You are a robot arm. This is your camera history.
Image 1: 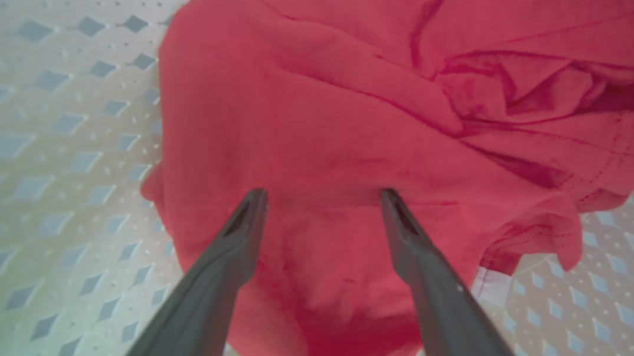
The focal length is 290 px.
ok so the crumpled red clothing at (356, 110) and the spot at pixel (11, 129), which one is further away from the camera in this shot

the crumpled red clothing at (356, 110)

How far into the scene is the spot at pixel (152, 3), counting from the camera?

11.8 cm

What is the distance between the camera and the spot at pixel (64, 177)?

9.4 cm

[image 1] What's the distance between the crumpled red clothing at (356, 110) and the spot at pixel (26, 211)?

11.5 cm

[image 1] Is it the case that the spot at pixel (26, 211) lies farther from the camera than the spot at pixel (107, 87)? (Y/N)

N

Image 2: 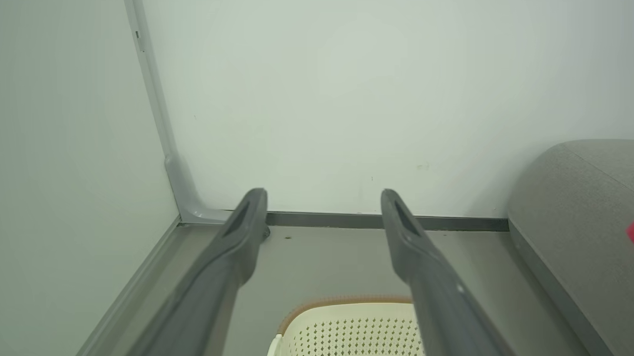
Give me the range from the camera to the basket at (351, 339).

51.5 cm

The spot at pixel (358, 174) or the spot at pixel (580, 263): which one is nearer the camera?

the spot at pixel (580, 263)

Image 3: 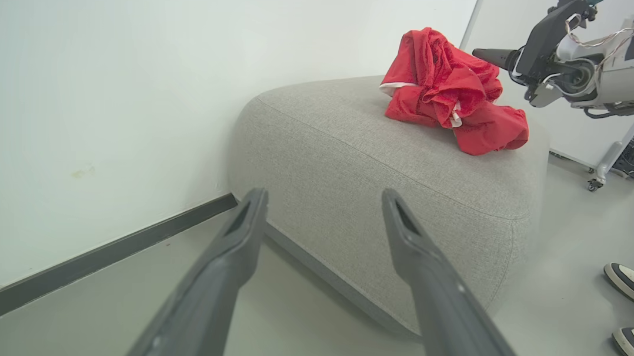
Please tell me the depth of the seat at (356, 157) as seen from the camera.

44.0 cm

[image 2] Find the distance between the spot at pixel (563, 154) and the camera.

59.9 cm

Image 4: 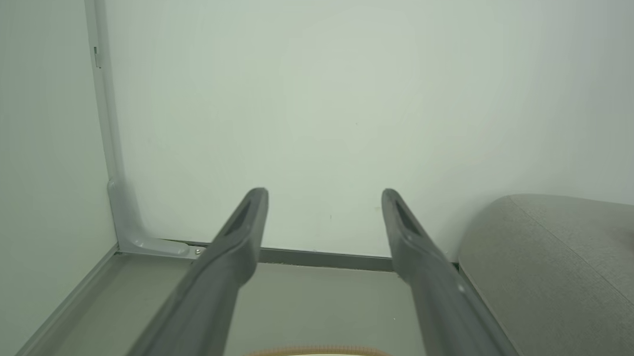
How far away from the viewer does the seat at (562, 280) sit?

47.5 cm

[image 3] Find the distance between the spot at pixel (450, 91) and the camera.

43.5 cm

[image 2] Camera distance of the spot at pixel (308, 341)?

48.8 cm

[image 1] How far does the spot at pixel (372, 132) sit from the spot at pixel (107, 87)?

10.3 cm

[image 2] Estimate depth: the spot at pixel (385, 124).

68.4 cm

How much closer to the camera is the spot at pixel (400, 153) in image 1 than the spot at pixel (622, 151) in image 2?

41.3 cm

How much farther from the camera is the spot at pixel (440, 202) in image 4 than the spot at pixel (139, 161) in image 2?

15.3 cm

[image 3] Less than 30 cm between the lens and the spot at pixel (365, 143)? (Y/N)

N

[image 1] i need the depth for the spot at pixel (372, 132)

11.7 cm

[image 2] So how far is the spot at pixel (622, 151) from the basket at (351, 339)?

65.3 cm

